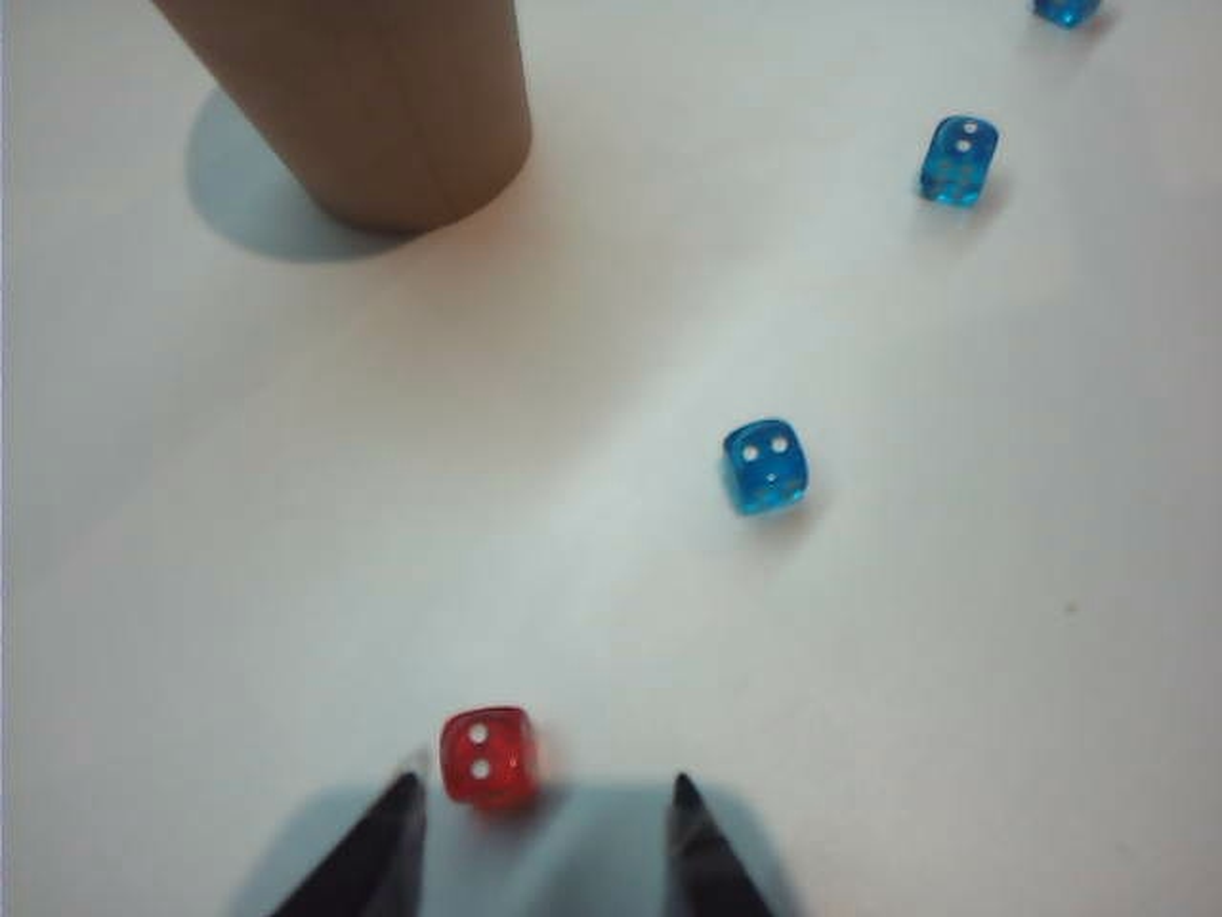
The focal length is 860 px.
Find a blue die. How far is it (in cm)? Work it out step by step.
Position in the image: (957, 161)
Opposite edges: (929, 150), (987, 169)
Size in the image = sqrt((987 - 929)**2 + (169 - 150)**2) = 61 px
Real size ~ 1.1 cm
Depth = focal length * real size / size in the image = 860 * 1.1 / 61 = 15.5 cm
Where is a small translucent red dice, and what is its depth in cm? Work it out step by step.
Position in the image: (485, 744)
Opposite edges: (484, 710), (492, 809)
Size in the image = sqrt((492 - 484)**2 + (809 - 710)**2) = 99 px
Real size ~ 1.3 cm
Depth = focal length * real size / size in the image = 860 * 1.3 / 99 = 11.3 cm
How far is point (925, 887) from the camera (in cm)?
11.8
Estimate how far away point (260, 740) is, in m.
0.14
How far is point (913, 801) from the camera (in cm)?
12.3
